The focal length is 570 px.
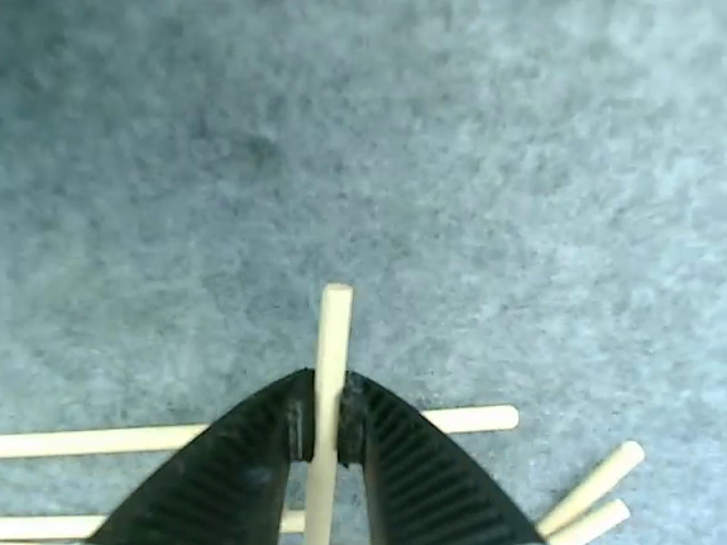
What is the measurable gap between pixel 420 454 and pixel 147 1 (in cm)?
9.1

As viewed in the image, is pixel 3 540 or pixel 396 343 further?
pixel 3 540

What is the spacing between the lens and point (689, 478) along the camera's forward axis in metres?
0.15

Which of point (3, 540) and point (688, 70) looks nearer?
point (688, 70)

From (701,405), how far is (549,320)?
0.05 metres

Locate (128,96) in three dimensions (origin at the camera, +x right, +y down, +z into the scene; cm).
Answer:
(-4.3, -3.2, 10.4)

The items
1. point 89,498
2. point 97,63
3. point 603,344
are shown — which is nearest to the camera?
point 97,63

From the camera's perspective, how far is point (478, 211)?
114mm

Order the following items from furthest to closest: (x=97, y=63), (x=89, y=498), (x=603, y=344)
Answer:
(x=89, y=498), (x=603, y=344), (x=97, y=63)

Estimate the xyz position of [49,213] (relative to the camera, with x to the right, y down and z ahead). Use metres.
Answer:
(-0.063, -0.012, 0.115)

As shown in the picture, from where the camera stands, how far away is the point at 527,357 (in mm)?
130

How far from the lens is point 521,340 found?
0.13 m

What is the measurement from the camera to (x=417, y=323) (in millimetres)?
126

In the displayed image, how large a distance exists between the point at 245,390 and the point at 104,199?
5.3 centimetres

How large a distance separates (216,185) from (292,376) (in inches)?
1.67

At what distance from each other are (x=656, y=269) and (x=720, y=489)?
70 millimetres

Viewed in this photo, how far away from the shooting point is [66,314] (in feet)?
0.41

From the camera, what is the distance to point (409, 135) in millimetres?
108

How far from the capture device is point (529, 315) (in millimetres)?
125

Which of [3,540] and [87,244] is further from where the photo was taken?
[3,540]

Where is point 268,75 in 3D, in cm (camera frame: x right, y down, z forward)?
(-1.7, -3.5, 10.3)

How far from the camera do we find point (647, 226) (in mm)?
116

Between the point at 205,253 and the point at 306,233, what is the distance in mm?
22
